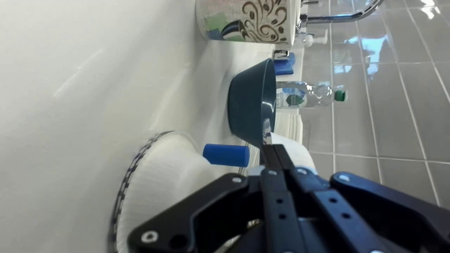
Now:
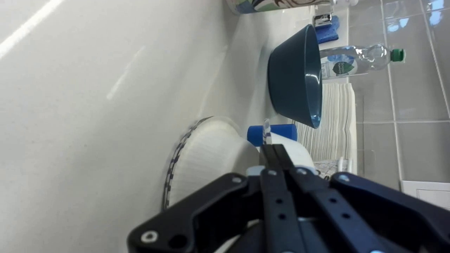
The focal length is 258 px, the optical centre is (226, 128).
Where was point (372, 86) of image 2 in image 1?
[317, 120]
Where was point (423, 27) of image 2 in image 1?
[362, 75]
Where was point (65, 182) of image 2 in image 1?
[17, 181]
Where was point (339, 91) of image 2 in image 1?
[290, 121]
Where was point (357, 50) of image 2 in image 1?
[308, 86]
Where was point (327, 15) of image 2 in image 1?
[286, 51]
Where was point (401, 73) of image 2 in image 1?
[342, 113]
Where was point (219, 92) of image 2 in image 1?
[182, 108]
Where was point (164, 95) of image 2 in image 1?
[128, 105]
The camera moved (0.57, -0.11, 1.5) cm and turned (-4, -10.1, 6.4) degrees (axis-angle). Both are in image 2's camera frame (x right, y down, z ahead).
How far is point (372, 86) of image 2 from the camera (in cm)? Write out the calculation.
Match in image 1: (317, 120)
Lens distortion: small
Corrected for the turn = (317, 120) rotated by (4, 10.1, -6.4) degrees = (370, 87)
Disparity in x = 370 - 372 = -2 px, too small to triangulate
Depth ~ 71.5 cm
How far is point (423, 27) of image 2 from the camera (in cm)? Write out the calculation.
Match in image 1: (362, 75)
Lens distortion: small
Corrected for the turn = (362, 75) rotated by (4, 10.1, -6.4) degrees = (421, 28)
Disparity in x = 421 - 423 = -2 px, too small to triangulate
Depth ~ 76.2 cm
